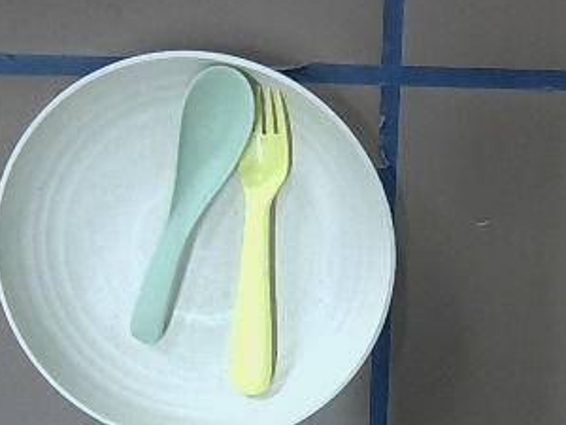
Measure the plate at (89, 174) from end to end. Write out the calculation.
Real size ≈ 19.9 cm
Endpoints: (10, 157), (374, 340)
Size in pixels = √((374 − 10)² + (340 − 157)²) = 407 px
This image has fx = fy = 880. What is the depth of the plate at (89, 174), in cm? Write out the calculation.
Distance from the camera = focal length × real size ÷ size in pixels = 880 × 19.9 ÷ 407 = 43.0 cm
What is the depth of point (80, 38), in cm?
43.9
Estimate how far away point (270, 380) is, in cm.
46.9
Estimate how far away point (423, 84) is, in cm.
44.7
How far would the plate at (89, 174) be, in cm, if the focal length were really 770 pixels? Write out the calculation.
Distance from the camera = focal length × real size ÷ size in pixels = 770 × 19.9 ÷ 407 = 37.6 cm
